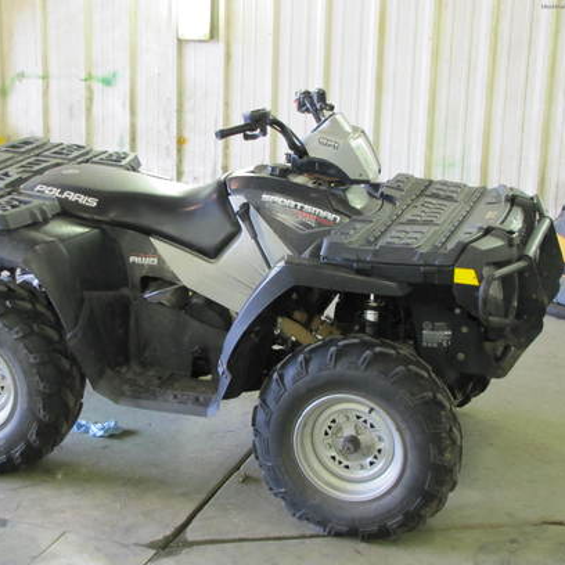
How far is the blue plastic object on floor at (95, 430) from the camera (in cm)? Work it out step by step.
Endpoints: (72, 429), (123, 430)
Real size ≈ 23.1 cm
Apparent size = √((123 - 72)² + (430 - 429)²) = 51 px
Focal length ≈ 990 px
Distance from the camera = focal length × real size / apparent size = 990 × 23.1 / 51 = 448.4 cm
